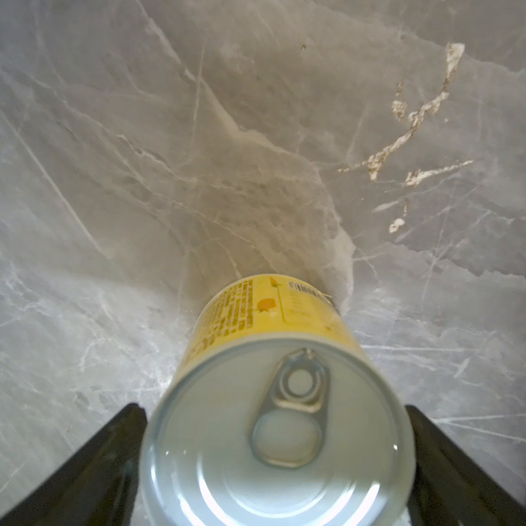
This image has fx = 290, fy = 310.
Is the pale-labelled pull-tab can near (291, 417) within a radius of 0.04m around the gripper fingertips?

Yep.

